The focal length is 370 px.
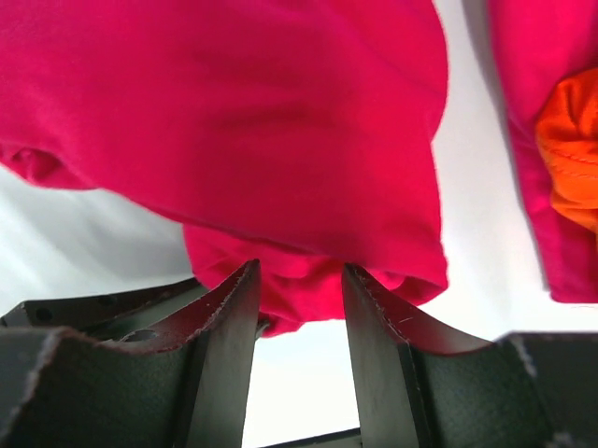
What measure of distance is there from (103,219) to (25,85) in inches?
5.71

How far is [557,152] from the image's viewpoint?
0.540 feet

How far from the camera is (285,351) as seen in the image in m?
0.306

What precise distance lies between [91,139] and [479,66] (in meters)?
0.180

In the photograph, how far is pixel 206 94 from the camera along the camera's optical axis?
0.111 m

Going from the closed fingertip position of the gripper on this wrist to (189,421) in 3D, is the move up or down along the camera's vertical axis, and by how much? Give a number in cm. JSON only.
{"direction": "down", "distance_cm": 1.9}

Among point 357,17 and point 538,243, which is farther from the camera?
point 538,243

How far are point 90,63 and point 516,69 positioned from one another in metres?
0.173

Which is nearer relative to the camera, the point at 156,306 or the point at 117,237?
the point at 156,306

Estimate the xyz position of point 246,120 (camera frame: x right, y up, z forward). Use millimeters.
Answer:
(-18, 33, 115)

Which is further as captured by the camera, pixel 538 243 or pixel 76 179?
pixel 538 243

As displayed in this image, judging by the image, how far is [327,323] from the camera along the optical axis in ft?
0.938

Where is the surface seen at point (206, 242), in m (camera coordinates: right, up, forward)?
(-0.055, -0.009, 0.205)

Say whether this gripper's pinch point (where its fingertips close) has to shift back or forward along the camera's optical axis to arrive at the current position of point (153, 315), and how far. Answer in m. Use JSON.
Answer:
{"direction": "forward", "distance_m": 0.076}

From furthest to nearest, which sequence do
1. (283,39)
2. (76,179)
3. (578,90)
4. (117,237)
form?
1. (117,237)
2. (578,90)
3. (76,179)
4. (283,39)

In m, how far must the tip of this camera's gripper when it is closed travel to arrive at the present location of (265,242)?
0.042

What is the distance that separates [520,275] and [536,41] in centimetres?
15.7

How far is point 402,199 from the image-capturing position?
138 millimetres

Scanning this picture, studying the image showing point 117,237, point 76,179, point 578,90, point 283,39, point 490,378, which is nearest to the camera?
point 490,378

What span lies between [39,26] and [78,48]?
0.013 meters

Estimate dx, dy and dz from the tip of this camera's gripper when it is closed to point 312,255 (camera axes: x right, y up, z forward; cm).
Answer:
(0.6, 0.2, 3.5)

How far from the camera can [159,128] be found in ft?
0.370

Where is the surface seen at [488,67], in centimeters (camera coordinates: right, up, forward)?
(9.4, 8.1, 18.5)

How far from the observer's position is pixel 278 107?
11.7 centimetres

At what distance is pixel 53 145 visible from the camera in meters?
0.123

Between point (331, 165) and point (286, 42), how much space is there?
4.1 cm

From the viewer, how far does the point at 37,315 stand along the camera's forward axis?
0.180 m
